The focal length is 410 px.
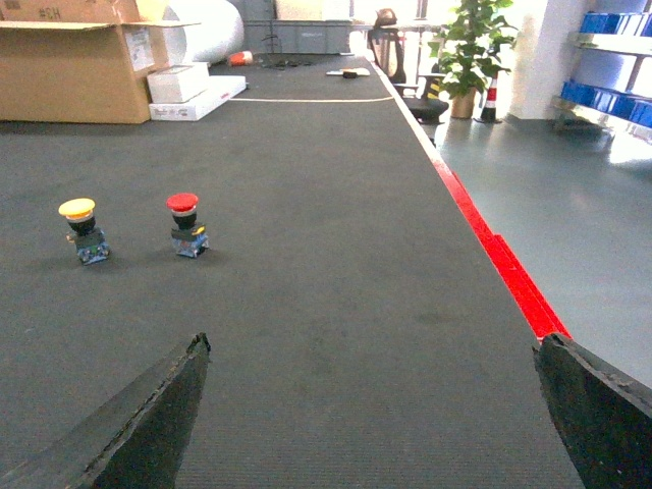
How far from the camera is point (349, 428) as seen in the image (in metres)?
0.328

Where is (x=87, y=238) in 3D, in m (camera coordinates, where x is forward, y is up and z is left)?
(0.508, 0.019, 0.306)

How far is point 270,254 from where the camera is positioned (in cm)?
55.3

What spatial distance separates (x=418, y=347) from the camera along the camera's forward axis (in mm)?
405

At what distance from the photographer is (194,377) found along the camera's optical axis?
0.302 ft

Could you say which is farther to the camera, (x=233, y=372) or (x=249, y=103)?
(x=249, y=103)

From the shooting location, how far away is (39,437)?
31.9cm

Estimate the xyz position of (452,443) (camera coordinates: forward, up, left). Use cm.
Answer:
(31.8, -14.9, -9.4)

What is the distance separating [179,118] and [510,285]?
1.036m

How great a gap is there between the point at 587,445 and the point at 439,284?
42.4 centimetres

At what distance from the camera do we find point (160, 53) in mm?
1219

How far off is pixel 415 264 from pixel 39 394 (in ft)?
1.386

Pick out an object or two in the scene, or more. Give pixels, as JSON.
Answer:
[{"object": "plant", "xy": [472, 46]}]

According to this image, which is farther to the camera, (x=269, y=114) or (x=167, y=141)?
(x=269, y=114)

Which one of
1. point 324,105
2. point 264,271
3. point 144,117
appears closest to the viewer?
point 264,271

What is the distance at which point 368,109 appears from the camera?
1.323m

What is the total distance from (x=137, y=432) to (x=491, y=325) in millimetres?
419

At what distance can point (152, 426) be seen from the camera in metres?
0.075
